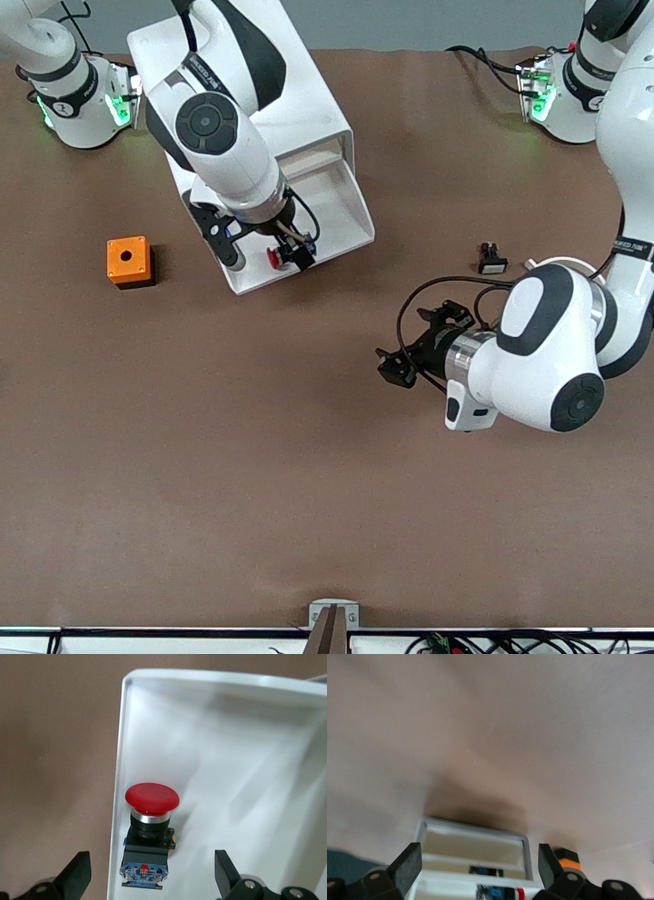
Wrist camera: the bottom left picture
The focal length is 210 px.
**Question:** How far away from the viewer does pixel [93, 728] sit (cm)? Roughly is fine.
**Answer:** It's roughly 30 centimetres from the lens.

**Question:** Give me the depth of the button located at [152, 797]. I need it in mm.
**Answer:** It's 213 millimetres away.

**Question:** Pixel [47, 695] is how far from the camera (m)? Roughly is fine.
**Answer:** Pixel [47, 695] sits about 0.29 metres away.

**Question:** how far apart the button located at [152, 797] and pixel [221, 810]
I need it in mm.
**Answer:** Around 93 millimetres.

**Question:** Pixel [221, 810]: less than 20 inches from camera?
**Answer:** Yes

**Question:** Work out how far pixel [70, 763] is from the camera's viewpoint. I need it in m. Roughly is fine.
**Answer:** 0.32 metres, roughly.

